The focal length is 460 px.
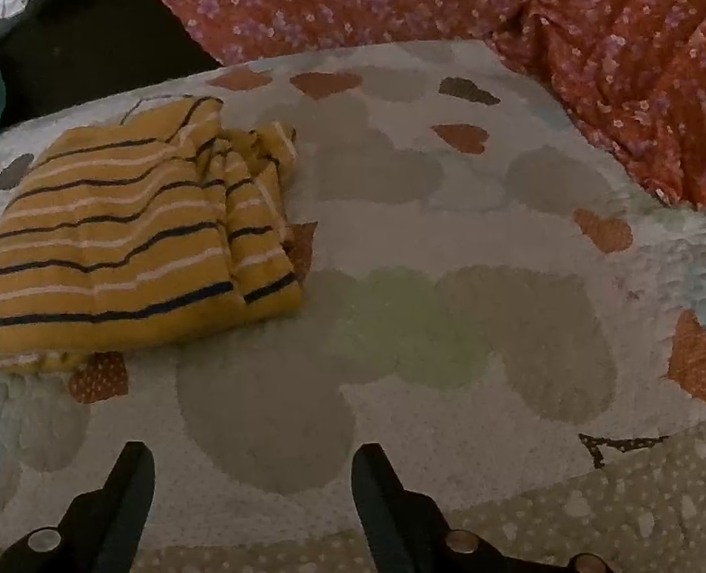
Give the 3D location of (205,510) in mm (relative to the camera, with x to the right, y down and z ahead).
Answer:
(-65, 103, 182)

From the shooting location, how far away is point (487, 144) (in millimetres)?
420

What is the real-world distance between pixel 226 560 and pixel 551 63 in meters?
0.615

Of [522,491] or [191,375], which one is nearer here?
[522,491]

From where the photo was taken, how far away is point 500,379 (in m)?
0.235

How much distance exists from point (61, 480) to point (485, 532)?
21.3 cm

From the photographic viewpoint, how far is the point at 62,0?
1.576ft

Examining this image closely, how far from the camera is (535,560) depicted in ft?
0.545

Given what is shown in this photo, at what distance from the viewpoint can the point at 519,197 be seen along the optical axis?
0.360 m

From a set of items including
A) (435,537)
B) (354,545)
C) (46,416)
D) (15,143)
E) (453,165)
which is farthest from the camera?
(15,143)

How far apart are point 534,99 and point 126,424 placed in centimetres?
55.3

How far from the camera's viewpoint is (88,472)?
0.618 feet

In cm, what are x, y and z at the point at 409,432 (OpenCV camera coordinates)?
(2.9, 7.0, 21.3)

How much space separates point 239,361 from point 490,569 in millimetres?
196

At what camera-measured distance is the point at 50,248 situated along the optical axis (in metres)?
0.236

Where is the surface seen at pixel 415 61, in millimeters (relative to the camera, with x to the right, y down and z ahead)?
(97, -303, 562)

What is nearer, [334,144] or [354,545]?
[354,545]

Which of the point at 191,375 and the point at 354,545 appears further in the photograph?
the point at 191,375

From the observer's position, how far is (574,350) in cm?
24.7

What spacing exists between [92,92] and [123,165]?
43.3 cm

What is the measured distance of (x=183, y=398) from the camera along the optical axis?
22.3cm

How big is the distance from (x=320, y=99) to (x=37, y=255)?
0.354 m

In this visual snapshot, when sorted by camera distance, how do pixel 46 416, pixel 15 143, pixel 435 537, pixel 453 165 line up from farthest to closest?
pixel 15 143, pixel 453 165, pixel 46 416, pixel 435 537
